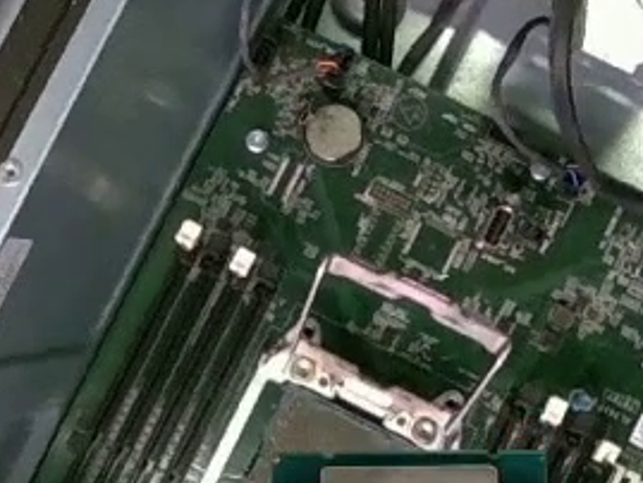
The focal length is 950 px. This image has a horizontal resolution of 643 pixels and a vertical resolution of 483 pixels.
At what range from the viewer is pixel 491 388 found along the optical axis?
327 mm

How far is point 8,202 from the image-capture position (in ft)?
0.621

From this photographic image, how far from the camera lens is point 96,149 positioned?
237mm

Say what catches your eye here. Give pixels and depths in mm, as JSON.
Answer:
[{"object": "cpu cover", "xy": [414, 300], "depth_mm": 331}]

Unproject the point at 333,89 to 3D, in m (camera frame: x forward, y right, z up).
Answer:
(0.337, 0.004, 0.054)

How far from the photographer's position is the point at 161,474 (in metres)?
0.332

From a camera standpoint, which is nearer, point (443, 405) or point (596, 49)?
point (596, 49)

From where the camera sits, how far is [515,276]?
0.330m

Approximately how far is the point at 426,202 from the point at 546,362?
0.069 m

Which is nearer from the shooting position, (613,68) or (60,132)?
(60,132)

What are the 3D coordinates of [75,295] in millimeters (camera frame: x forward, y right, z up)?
(290, -75, -16)

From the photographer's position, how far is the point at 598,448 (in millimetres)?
306

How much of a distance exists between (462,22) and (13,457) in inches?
8.69

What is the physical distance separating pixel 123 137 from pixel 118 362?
0.106 meters

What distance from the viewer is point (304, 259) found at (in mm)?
335

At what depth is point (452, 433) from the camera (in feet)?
1.064

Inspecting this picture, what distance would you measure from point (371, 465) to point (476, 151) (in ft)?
0.642

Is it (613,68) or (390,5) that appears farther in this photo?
(390,5)
